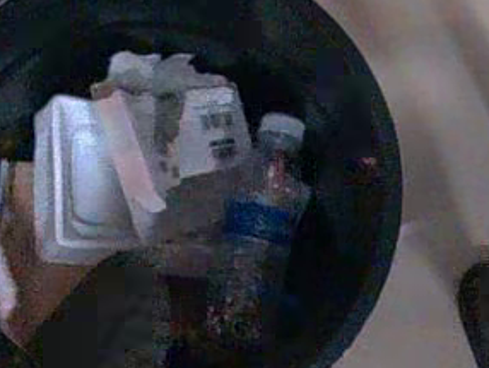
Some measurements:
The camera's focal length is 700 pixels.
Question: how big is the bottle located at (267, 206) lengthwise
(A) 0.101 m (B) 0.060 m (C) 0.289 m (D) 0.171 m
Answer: D

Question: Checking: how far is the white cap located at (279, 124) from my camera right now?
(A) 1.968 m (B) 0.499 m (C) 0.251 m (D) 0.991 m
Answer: B

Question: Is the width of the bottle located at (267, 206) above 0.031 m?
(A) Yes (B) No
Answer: A

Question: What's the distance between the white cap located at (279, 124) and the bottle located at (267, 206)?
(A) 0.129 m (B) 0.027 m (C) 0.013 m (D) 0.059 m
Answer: D

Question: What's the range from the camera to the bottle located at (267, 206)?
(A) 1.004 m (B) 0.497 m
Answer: B

